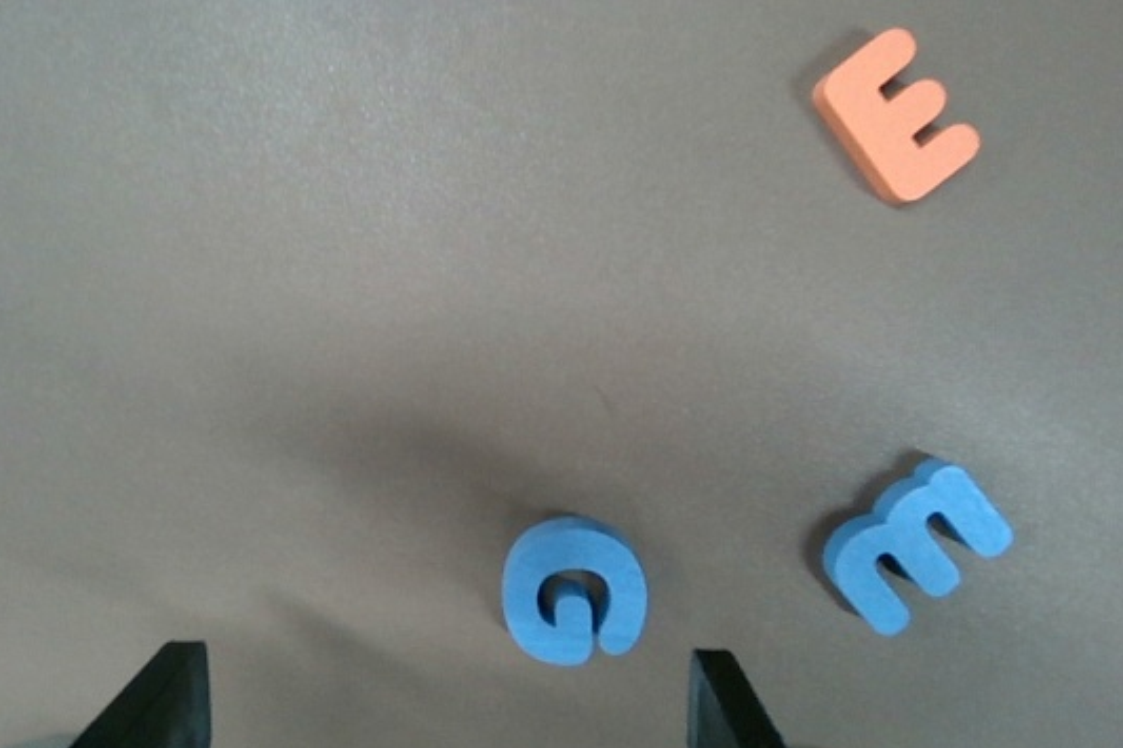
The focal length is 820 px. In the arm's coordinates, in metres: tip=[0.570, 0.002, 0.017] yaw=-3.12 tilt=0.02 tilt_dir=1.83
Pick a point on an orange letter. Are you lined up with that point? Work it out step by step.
Orange letter: at (877, 127)
Going straight down, the gripper lands at: (456, 638)
Offset right in the picture: about 0.089 m
Offset up in the picture: about 0.110 m
Picture right, in the arm's axes = (cos(yaw), sin(yaw)) = (cos(-3.12), sin(-3.12)) = (-1.000, -0.022)
Picture up, in the arm's axes = (-sin(yaw), cos(yaw)) = (0.022, -1.000)
Move = offset right * picture right + offset up * picture up = 0.089 * (-1.000, -0.022) + 0.110 * (0.022, -1.000) = (-0.087, -0.112) m
Target = tip + move = (0.570, 0.002) + (-0.087, -0.112) = (0.483, -0.110) m
Distance to move = sqrt((-0.087)^2 + (-0.112)^2) = 0.142 m
Lined up (within 0.02 m)? 0.142 >= 0.02, so no
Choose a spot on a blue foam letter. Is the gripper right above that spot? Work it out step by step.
Blue foam letter: at (559, 546)
Going straight down, the gripper lands at: (456, 638)
Offset right in the picture: about 0.024 m
Offset up in the picture: about 0.023 m
Picture right, in the arm's axes = (cos(yaw), sin(yaw)) = (cos(-3.12), sin(-3.12)) = (-1.000, -0.022)
Picture up, in the arm's axes = (-sin(yaw), cos(yaw)) = (0.022, -1.000)
Move = offset right * picture right + offset up * picture up = 0.024 * (-1.000, -0.022) + 0.023 * (0.022, -1.000) = (-0.023, -0.024) m
Target = tip + move = (0.570, 0.002) + (-0.023, -0.024) = (0.547, -0.022) m
Distance to move = sqrt((-0.023)^2 + (-0.024)^2) = 0.033 m
Lined up (within 0.02 m)? 0.033 >= 0.02, so no
